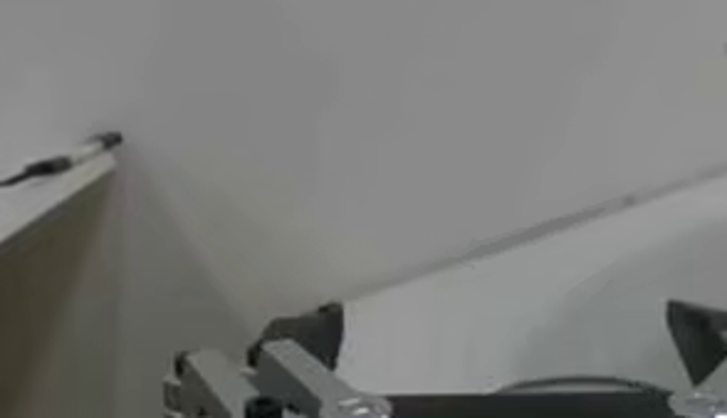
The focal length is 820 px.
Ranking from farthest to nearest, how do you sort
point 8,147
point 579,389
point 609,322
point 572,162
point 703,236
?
point 8,147, point 572,162, point 703,236, point 609,322, point 579,389

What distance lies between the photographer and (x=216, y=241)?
77.5 cm

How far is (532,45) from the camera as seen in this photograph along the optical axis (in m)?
0.667

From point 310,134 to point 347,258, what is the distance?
121 mm

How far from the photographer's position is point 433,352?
0.606 metres

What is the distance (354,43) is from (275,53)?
0.227ft

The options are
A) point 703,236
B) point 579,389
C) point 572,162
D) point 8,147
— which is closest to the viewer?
point 579,389

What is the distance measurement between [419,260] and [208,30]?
275 millimetres

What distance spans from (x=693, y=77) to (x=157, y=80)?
1.522ft

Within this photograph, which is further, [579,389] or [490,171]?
[490,171]

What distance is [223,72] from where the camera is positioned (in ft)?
2.348

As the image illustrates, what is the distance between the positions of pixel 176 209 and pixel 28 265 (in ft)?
0.518

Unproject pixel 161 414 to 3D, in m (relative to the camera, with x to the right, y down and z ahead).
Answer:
(-0.194, 0.199, 0.854)

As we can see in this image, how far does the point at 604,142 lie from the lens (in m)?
0.688

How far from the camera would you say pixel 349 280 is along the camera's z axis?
77.2 cm

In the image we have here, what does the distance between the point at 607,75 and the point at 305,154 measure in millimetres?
273

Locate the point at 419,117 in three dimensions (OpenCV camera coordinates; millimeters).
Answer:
(50, -80, 704)

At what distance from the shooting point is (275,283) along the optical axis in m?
0.783

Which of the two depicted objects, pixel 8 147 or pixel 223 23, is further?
pixel 8 147

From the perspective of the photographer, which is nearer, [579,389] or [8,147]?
[579,389]

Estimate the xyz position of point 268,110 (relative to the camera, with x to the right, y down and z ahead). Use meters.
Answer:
(-0.081, -0.087, 0.722)

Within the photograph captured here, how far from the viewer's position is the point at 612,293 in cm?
57.8

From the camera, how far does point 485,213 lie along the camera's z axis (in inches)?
28.68
